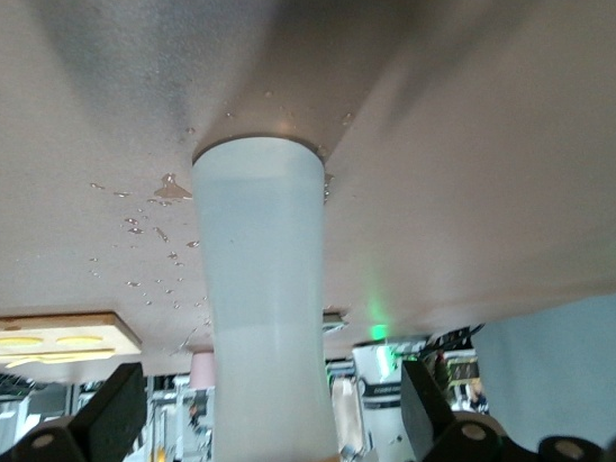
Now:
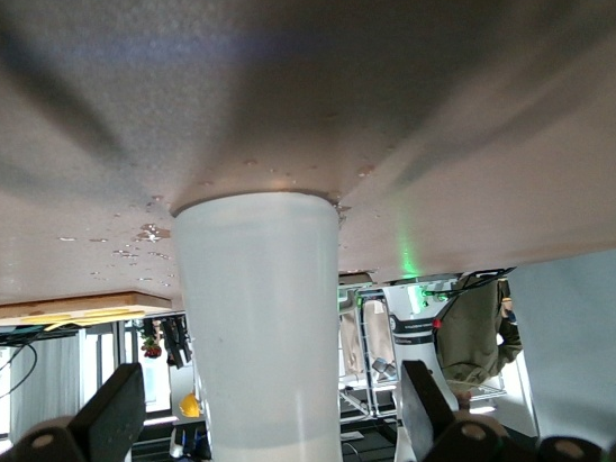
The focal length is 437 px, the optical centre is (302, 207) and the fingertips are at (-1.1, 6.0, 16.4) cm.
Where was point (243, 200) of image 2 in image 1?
[255, 144]
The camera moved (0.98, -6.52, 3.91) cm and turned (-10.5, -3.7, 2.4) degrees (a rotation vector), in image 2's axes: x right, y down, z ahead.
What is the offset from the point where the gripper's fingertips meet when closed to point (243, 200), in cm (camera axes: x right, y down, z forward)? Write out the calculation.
In image 1: (255, 144)
Lens distortion: small
Without the rotation = (255, 144) rotated by (10.5, 3.7, -2.4) degrees = (278, 61)
Shift in y = 61 - 200 = -139 px
Pixels from centre = 61 - 207 = -146 px
Depth = (focal length * move down - pixels from centre * move ahead) / shift = (437 * (-6.52) - (-146) * 3.91) / (-139) = (-2849.24 - (-570.86)) / (-139) = -2278.38 / (-139) = 16.4 cm
Right of the camera = (x - centre x) * depth / focal length = (243 - 302) * 16.4 / 437 = -2.2 cm
Down from the camera = (y - centre y) * depth / focal length = (200 - 207) * 16.4 / 437 = -0.3 cm
Offset = (right, down, depth) - fingertips = (-2.2, -0.3, 16.4) - (-1.1, 6.0, 16.4) = (-1.1, -6.3, 0.0) cm
Between the fingers? no
